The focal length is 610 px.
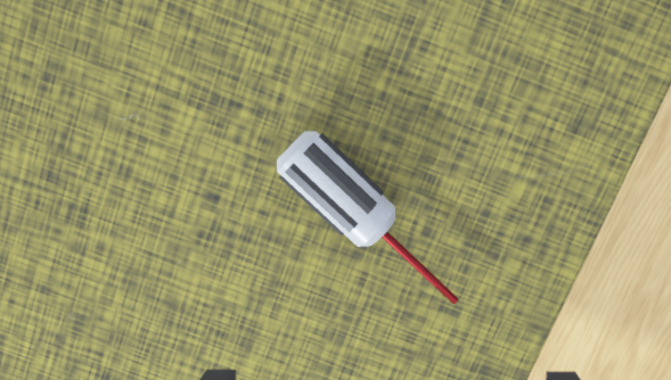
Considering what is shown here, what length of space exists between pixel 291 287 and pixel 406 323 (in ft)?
0.161

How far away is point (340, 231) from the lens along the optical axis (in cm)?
22.6

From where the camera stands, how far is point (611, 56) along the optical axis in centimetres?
21.2

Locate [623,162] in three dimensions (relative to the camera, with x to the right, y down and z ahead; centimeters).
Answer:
(10.9, -1.0, 22.1)

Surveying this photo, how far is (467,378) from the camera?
0.251 metres

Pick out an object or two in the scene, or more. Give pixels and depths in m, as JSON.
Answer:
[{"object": "screwdriver", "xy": [344, 196], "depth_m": 0.216}]

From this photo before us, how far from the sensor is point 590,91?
216 millimetres

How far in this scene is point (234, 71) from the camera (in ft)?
0.755

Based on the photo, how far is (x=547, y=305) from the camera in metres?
0.239

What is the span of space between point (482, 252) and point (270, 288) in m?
0.087

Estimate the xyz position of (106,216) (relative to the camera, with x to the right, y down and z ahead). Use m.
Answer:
(-0.091, 0.010, 0.251)

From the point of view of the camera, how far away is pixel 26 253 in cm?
25.9

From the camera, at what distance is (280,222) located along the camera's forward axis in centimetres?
24.3
